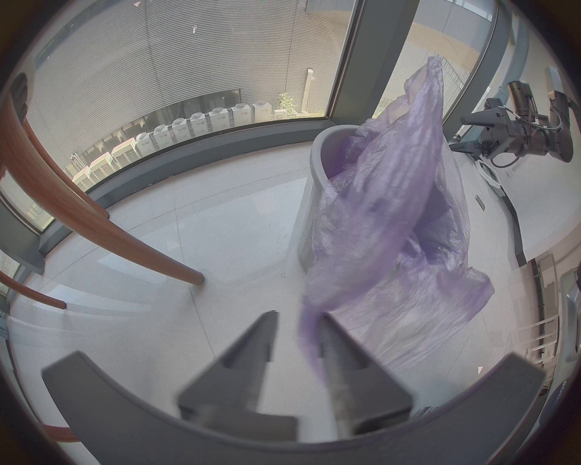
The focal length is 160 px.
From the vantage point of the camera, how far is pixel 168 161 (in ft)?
1.197

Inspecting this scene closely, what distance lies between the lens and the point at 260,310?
28.6 centimetres

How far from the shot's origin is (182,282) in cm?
28.4

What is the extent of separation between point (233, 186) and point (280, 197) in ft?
0.446

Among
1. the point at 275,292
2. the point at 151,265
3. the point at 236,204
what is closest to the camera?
the point at 151,265

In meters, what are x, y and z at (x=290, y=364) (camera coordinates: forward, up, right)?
(0.246, -0.249, 0.001)

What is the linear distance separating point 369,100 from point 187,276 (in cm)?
68.7

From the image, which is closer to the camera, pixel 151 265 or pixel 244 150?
pixel 151 265

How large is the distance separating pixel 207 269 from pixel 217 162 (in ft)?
1.099

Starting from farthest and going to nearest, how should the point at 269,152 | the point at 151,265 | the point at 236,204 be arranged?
the point at 269,152 > the point at 236,204 > the point at 151,265

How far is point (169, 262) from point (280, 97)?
1.921ft

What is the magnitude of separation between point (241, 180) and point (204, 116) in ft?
0.843

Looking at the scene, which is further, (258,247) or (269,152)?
(269,152)

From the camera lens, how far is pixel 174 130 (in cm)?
36.7

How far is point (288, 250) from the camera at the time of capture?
348 mm

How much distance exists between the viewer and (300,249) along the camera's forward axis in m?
0.340

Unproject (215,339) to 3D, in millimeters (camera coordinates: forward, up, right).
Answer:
(248, -203, -142)

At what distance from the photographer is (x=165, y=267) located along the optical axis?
0.595ft

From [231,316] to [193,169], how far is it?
0.434 m

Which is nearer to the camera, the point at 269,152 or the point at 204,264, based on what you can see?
the point at 204,264

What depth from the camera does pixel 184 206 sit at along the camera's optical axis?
364 mm

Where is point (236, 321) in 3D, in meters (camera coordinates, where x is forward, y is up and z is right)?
(0.269, -0.170, -0.103)

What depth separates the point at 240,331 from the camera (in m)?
0.267
